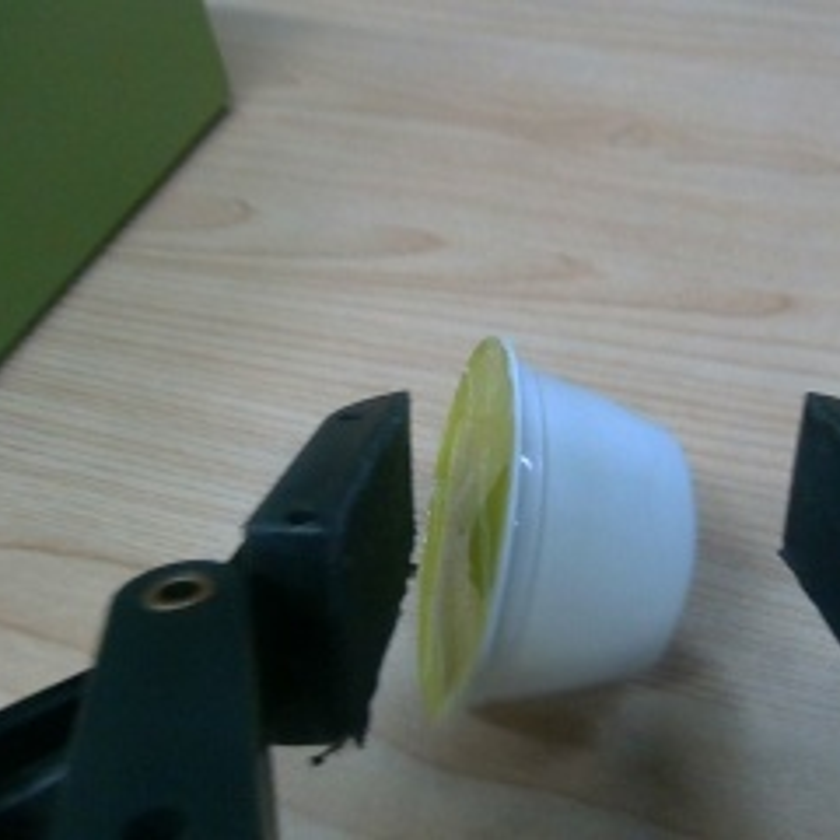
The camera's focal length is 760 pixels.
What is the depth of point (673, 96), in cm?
22.8
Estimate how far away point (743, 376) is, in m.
0.159
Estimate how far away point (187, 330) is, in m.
0.168
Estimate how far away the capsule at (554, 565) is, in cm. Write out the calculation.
Actual size ≈ 4.1 cm
Opposite edges: (532, 693), (586, 390)
Size in the image = √((586 - 532)² + (693 - 390)²) = 308 px
Distance from the camera = focal length × actual size / size in the image = 760 × 4.1 / 308 = 10.1 cm
